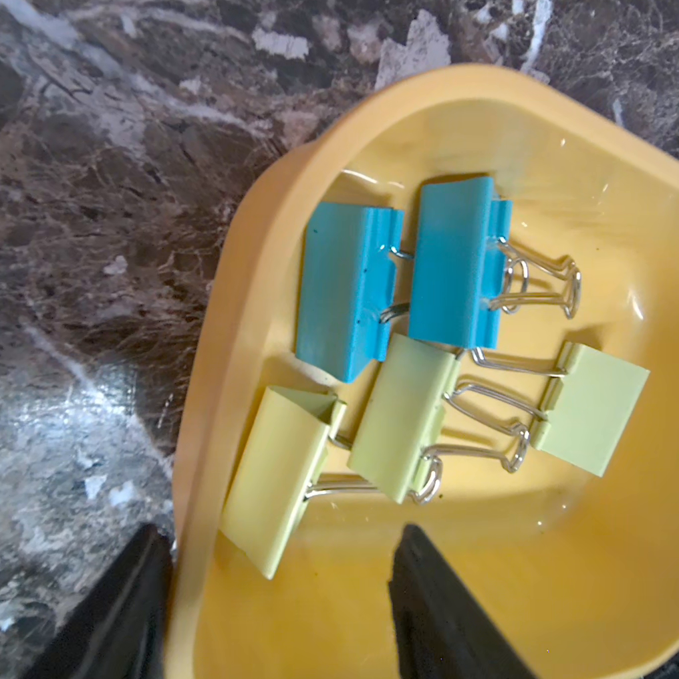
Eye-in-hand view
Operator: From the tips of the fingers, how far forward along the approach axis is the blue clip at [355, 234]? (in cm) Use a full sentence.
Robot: The fingertips would draw level with the blue clip at [355, 234] after a forward move of 6.6 cm.
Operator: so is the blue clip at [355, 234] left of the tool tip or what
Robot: no
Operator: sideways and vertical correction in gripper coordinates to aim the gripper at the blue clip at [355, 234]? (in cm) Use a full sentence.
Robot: The alignment correction needed for the blue clip at [355, 234] in the end effector's frame is 2.1 cm right and 4.1 cm up.
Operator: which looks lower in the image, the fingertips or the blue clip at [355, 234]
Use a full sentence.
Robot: In the image, the fingertips appear lower than the blue clip at [355, 234].
